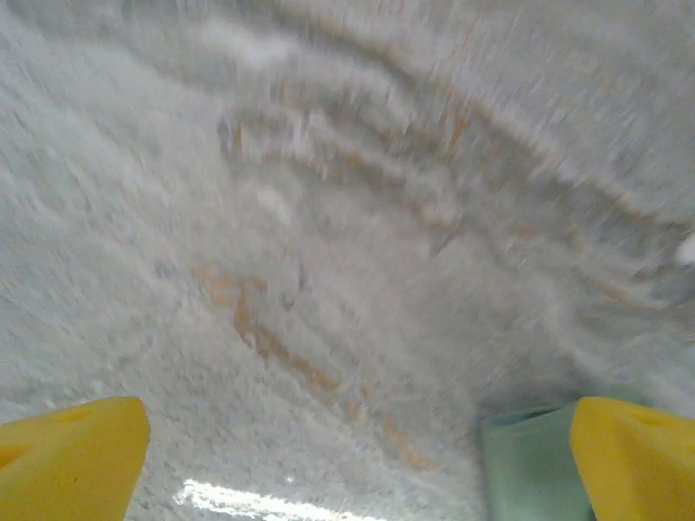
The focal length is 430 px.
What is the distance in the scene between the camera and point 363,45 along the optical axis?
0.580 ft

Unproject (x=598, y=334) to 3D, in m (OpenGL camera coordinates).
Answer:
(0.112, -0.034, -0.193)

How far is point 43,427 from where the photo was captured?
7.5 centimetres

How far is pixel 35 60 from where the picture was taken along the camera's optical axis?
6.04 inches

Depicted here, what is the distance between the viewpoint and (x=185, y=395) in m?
0.159

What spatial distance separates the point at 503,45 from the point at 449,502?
199 mm

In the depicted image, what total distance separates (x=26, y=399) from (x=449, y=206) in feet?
0.575

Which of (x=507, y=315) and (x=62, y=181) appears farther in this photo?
(x=507, y=315)

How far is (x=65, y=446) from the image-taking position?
0.069 metres

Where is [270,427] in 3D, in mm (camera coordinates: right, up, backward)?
(-32, -64, -165)

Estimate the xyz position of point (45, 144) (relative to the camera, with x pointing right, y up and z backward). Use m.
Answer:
(-0.112, 0.042, -0.153)

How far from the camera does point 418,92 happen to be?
0.592 ft

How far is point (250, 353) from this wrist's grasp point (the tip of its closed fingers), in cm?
8.2

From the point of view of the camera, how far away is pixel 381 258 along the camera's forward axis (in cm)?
17.5

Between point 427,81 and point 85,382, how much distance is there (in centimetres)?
17.9

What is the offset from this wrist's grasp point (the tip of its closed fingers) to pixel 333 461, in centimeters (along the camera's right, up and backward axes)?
(-0.9, -4.5, -7.6)

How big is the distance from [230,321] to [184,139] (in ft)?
0.236

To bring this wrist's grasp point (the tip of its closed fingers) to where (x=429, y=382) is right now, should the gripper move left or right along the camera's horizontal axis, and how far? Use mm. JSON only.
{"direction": "right", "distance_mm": 31}

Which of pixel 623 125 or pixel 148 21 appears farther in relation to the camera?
pixel 623 125

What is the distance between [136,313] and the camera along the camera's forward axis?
6.18 inches

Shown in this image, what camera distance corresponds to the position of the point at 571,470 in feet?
0.572

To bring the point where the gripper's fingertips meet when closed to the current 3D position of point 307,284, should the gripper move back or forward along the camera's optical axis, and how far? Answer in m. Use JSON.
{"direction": "forward", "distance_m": 0.076}

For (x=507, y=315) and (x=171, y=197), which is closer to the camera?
(x=171, y=197)

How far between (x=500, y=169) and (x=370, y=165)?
5.8cm

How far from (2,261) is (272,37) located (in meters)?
0.130
